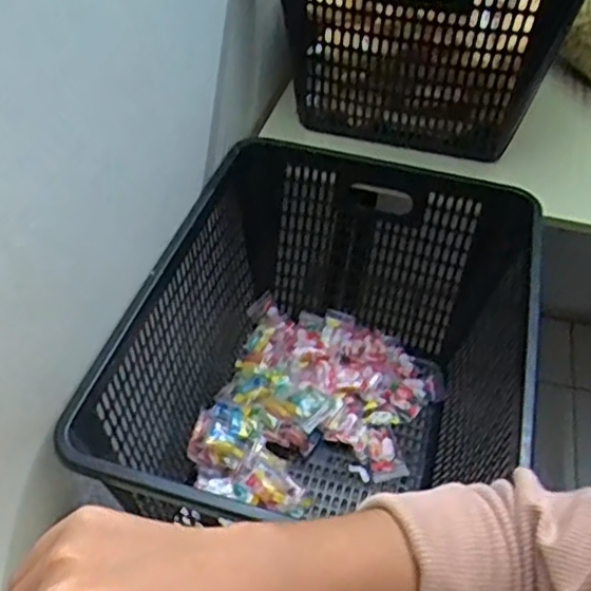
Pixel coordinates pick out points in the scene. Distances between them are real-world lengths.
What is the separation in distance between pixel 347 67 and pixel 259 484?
584 mm

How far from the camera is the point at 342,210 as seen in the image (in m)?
1.043

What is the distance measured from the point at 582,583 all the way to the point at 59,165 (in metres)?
0.480

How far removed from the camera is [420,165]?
0.992m

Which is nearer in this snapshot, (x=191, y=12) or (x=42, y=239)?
(x=42, y=239)

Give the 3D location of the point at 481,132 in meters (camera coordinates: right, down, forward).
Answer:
(0.262, -0.230, 0.986)

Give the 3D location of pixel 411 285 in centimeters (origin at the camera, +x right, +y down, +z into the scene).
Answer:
(18.0, -1.6, 108.4)

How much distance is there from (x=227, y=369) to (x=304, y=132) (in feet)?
1.263

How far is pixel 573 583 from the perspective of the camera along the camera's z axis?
301 mm

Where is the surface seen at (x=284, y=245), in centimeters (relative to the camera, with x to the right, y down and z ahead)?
(-1.8, -7.9, 109.4)

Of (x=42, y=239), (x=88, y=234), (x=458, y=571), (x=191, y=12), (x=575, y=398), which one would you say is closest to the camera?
(x=458, y=571)

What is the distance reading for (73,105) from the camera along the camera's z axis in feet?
1.879

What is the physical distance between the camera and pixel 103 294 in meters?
0.685

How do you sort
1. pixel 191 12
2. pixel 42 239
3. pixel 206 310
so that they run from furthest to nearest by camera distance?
pixel 206 310, pixel 191 12, pixel 42 239

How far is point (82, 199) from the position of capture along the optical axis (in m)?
0.617

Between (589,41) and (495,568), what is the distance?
1054 millimetres

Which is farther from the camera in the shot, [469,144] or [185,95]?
[469,144]

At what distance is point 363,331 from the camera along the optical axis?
1132mm

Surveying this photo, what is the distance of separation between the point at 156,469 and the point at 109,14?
51.1 centimetres

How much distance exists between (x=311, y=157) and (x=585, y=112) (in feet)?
1.327

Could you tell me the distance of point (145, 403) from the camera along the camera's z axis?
0.808 m

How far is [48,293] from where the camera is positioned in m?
0.600

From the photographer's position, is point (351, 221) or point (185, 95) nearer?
point (185, 95)
